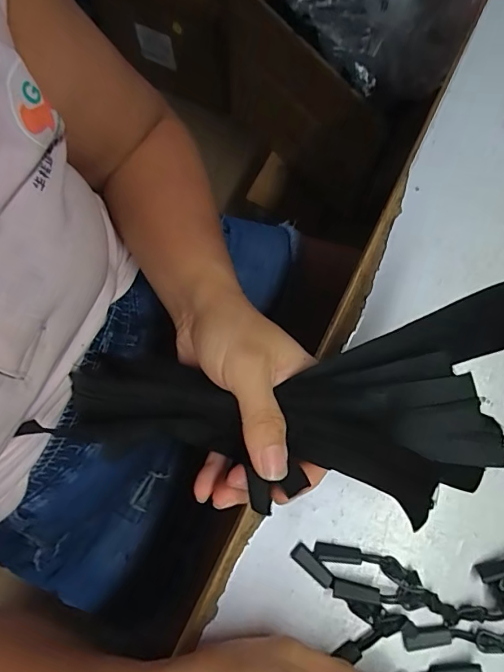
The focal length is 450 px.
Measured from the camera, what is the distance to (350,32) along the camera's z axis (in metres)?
0.554

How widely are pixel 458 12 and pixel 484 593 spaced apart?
625 mm

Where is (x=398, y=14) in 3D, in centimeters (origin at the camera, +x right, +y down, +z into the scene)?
(18.9, -41.6, 55.4)

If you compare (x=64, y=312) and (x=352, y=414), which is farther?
(x=64, y=312)

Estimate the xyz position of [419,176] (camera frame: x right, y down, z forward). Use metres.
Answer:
(0.115, -0.109, 0.297)

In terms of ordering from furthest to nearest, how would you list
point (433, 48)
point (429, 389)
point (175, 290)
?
point (433, 48)
point (175, 290)
point (429, 389)

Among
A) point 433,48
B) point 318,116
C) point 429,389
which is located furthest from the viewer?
point 318,116

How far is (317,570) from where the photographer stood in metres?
0.243

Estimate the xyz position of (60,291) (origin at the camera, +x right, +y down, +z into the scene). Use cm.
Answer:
(-10.0, -2.4, 23.7)

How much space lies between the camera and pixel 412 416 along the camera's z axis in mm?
199

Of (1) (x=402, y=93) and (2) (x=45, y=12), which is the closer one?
(2) (x=45, y=12)

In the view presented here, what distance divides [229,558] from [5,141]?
234 millimetres

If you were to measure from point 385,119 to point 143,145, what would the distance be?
355 mm

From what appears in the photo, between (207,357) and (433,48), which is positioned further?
(433,48)

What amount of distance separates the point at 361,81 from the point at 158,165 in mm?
377

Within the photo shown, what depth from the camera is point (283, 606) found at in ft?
0.796

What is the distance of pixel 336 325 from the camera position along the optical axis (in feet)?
0.926

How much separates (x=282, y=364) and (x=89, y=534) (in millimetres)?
288

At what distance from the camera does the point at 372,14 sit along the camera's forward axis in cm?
54.8

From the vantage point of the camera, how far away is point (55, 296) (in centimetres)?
23.6

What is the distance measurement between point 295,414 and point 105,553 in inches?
11.11

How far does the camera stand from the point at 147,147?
0.983ft

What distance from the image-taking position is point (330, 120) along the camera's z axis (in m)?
0.612
